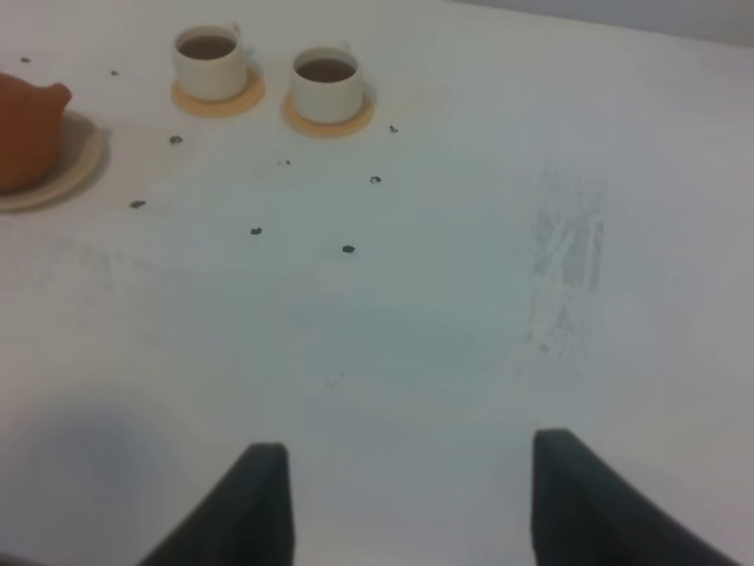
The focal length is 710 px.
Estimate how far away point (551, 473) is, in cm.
10.3
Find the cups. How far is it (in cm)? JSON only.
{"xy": [211, 61], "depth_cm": 53.6}
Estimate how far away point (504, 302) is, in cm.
44.9
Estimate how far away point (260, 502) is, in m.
0.096
